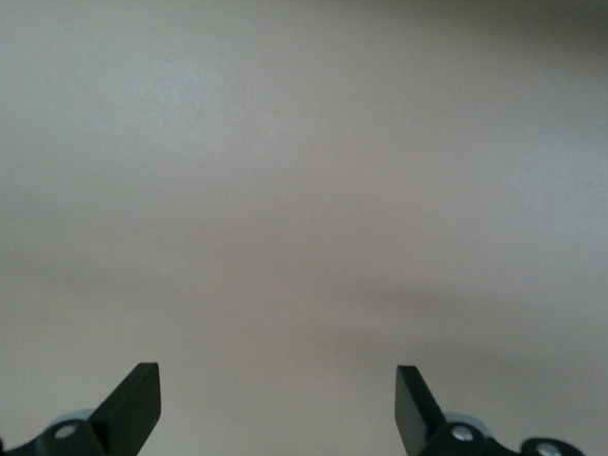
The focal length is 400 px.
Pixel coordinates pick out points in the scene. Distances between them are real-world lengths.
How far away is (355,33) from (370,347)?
1.380 ft

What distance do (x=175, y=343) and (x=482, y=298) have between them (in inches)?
17.05

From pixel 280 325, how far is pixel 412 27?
1.425ft

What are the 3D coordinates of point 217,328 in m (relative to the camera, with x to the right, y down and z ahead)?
(-0.122, 0.143, 0.569)

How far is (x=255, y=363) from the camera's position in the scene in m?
0.57

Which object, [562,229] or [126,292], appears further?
[126,292]

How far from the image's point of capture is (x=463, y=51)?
1.692ft

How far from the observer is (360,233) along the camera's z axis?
1.785 feet

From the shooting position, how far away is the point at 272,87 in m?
0.53

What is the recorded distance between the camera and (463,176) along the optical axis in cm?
53.3

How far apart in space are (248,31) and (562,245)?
0.50 metres

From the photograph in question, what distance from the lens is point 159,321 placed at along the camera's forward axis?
1.884 ft

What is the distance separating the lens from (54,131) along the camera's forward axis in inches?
21.73

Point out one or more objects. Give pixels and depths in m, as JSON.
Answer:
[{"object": "table", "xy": [278, 409], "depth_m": 0.575}]

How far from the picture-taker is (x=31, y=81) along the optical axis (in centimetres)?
54.7

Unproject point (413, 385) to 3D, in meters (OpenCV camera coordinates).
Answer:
(0.035, 0.051, 0.129)
